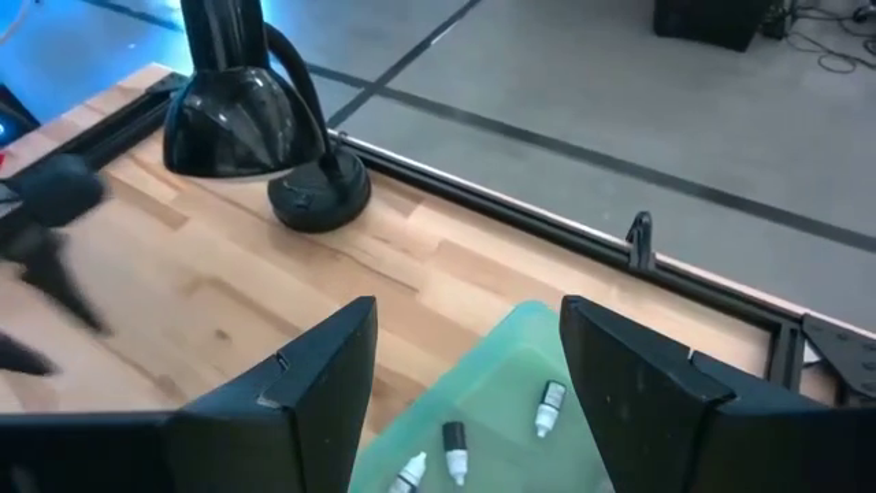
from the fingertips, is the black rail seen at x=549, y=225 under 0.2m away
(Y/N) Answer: N
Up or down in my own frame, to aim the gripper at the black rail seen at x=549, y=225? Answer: down
